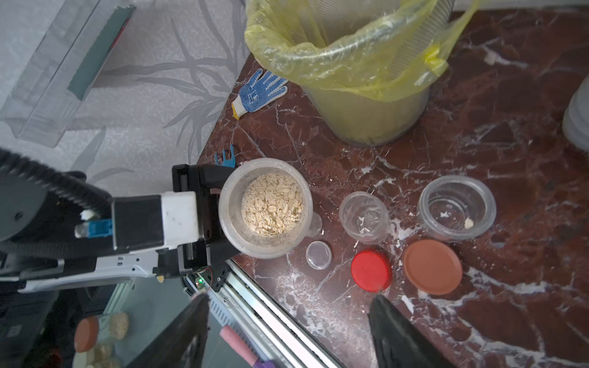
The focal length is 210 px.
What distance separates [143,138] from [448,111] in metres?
0.816

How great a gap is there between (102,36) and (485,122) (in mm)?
819

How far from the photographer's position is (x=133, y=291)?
721 millimetres

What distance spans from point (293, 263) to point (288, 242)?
0.351 metres

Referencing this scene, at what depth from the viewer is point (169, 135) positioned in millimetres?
717

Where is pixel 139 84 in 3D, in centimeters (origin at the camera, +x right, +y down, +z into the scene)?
(-43.3, -27.6, 60.5)

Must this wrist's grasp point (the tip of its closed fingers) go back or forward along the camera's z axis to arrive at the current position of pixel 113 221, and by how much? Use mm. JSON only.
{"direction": "forward", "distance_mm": 27}

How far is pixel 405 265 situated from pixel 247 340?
384mm

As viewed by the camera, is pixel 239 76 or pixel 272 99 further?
pixel 239 76

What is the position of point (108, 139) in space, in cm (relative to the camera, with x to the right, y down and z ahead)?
(-51.6, -12.5, 59.6)

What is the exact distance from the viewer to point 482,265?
1.077 feet

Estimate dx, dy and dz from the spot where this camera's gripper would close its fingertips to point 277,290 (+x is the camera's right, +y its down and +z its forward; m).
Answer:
(-0.023, 0.176, 0.384)

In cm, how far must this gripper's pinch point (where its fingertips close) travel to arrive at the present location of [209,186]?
15.4

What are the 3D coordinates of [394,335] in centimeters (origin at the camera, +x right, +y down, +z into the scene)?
(3.9, 5.0, 7.5)

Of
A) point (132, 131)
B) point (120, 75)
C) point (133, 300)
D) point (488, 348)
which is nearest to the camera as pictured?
point (488, 348)

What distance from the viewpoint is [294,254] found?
481 millimetres

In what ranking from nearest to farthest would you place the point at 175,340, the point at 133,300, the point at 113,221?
the point at 175,340
the point at 113,221
the point at 133,300

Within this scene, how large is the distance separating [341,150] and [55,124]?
2.069 feet

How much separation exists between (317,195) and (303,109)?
0.231 meters

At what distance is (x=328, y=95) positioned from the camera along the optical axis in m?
0.309

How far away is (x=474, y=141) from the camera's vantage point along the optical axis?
37.2cm

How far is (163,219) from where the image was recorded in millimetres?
129

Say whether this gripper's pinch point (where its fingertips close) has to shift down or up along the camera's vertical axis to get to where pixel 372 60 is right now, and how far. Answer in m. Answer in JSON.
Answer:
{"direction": "up", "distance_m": 0.174}

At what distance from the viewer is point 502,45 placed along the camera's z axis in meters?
0.386

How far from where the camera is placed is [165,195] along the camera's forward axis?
0.432 ft

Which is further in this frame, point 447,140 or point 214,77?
point 214,77

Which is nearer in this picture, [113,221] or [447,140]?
[113,221]
